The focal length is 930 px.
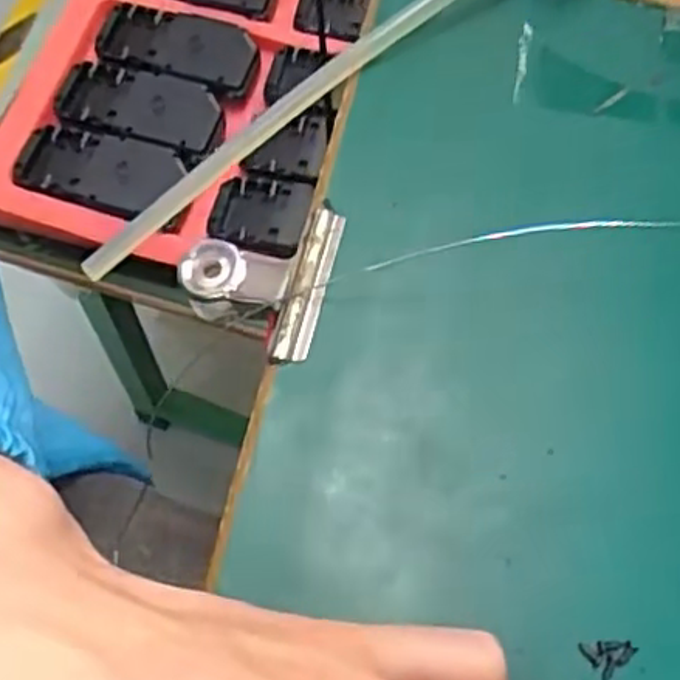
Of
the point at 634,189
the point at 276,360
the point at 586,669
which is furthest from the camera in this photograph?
the point at 634,189

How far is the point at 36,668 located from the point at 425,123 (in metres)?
0.203

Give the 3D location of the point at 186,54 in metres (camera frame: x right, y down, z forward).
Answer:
(-0.110, -0.206, 0.679)

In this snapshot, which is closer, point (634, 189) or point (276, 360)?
point (276, 360)

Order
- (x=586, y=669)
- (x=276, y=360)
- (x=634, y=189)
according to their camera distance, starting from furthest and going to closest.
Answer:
(x=634, y=189) → (x=276, y=360) → (x=586, y=669)

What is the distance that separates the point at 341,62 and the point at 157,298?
1.145ft

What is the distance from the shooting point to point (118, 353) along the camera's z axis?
2.843ft

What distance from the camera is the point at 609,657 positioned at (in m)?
0.228

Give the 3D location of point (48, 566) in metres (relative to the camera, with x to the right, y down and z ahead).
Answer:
(-0.058, 0.045, 0.188)

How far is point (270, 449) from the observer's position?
25.4 centimetres

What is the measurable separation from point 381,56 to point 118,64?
0.411m

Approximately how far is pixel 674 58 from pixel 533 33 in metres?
0.049

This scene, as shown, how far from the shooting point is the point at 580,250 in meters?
0.258

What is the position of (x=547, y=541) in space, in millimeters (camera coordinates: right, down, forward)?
(54, 53, 240)

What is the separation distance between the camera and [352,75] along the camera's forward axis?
0.307 meters

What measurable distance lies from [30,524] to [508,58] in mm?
216

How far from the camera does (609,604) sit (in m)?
0.232

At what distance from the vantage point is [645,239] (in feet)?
0.838

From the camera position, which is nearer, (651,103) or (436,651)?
(436,651)

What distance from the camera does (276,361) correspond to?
263 millimetres

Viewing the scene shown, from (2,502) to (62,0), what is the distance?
1.313 meters

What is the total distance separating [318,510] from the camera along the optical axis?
0.805 ft

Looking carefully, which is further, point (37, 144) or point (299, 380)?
point (37, 144)
